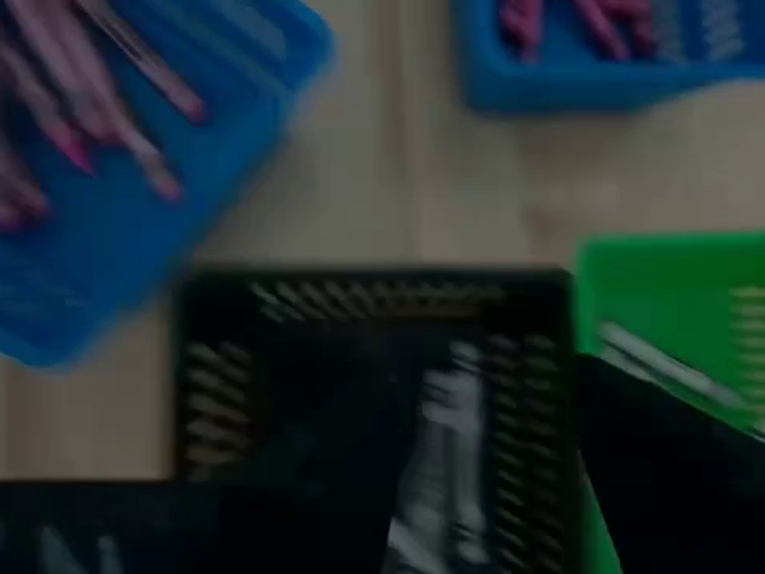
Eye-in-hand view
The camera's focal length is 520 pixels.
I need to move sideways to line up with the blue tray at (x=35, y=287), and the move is 132 mm left.
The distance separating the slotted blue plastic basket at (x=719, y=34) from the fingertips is 177 mm.
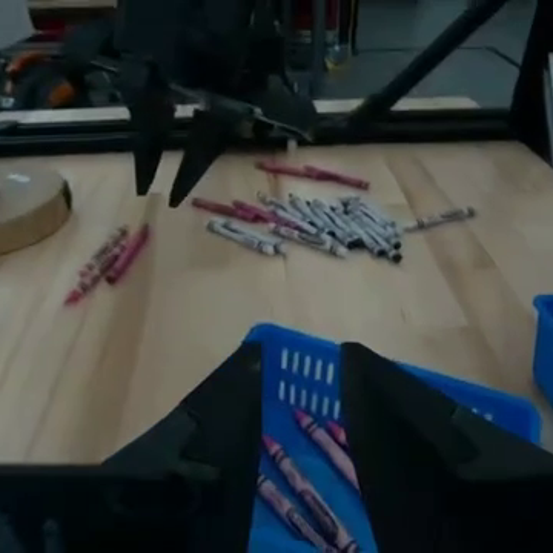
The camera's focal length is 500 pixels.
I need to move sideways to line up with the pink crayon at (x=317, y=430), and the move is 20 mm right.
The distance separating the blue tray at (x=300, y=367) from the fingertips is 183 mm.
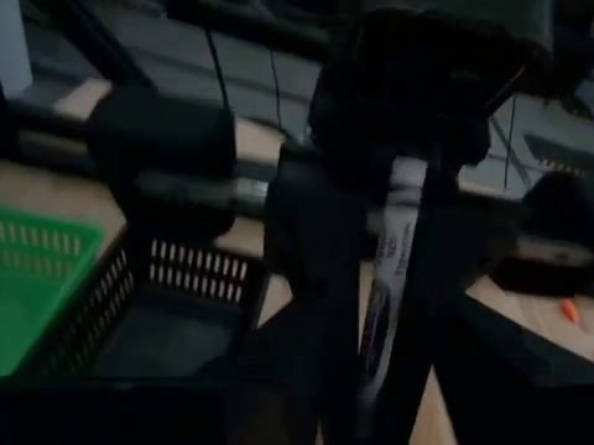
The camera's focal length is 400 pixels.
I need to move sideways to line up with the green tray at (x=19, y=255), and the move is 244 mm left.
